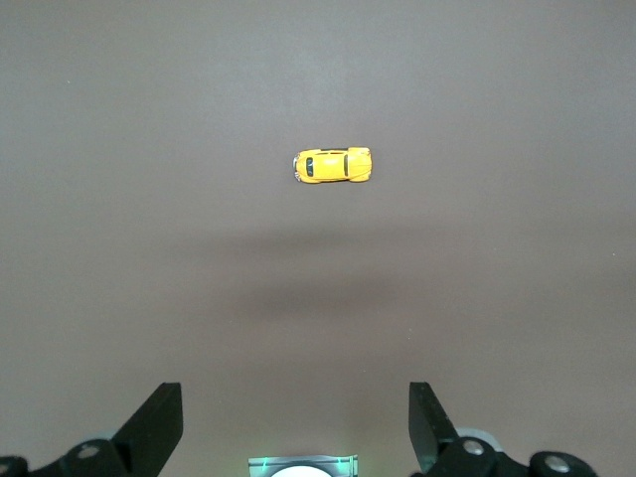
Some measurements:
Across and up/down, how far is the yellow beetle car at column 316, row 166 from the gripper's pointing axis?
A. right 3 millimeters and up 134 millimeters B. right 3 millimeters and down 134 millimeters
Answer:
A
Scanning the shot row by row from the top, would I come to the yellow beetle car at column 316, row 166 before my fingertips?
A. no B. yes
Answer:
B
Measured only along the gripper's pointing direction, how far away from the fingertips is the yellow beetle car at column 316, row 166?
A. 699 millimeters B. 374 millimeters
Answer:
B
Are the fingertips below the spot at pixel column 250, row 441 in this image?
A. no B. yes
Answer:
A
